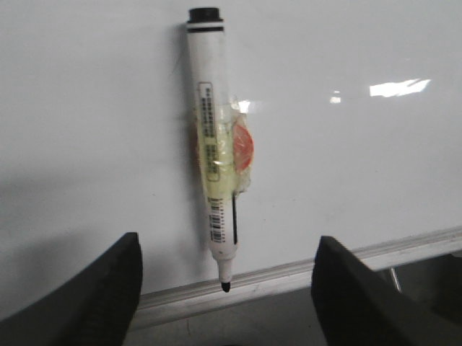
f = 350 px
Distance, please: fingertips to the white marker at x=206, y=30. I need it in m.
0.088 m.
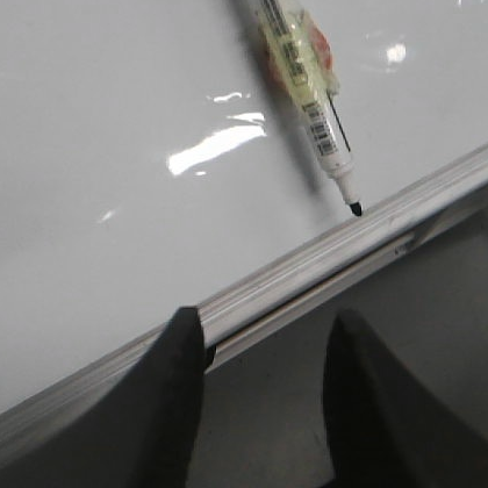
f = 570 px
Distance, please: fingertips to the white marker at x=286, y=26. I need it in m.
0.145 m.
